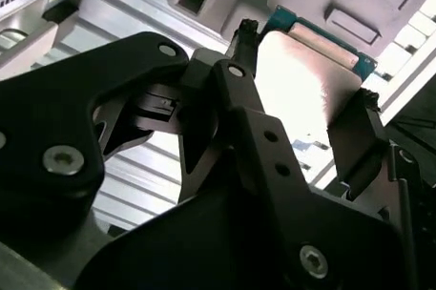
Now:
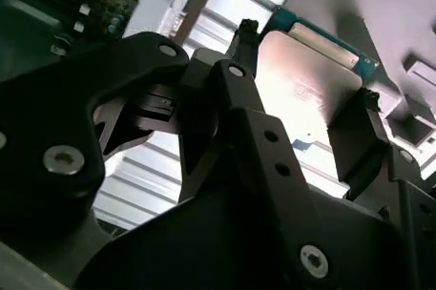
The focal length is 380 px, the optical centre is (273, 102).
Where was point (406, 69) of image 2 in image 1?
[325, 18]
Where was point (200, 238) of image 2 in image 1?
on the gripper
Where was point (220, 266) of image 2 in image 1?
on the gripper
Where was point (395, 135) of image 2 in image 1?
hidden
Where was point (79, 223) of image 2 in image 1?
on the gripper
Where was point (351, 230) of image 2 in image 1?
on the gripper
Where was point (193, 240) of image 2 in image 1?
on the gripper
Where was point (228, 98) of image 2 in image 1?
on the gripper
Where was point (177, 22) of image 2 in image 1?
out of view
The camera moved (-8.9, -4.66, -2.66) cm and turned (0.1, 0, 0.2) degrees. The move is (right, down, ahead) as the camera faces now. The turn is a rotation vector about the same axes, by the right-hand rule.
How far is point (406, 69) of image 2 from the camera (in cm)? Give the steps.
Same point in image 1: (325, 18)
Lens distortion: small
Corrected for the turn = (325, 18) rotated by (-0.1, 0, -0.2) degrees = (325, 19)
Parallax in x = 325 - 406 = -81 px
Pixels from centre = 325 - 273 = 52 px
Depth = (focal length × move right - pixels from centre × move ahead) / parallax = (380 × (-8.9) - 52 × (-2.66)) / (-81) = (-3382 - (-138.32)) / (-81) = -3243.68 / (-81) = 40.0 cm
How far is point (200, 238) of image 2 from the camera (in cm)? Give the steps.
Same point in image 1: it moves with the camera, so can't triangulate
Depth by eye ≈ 6.7 cm
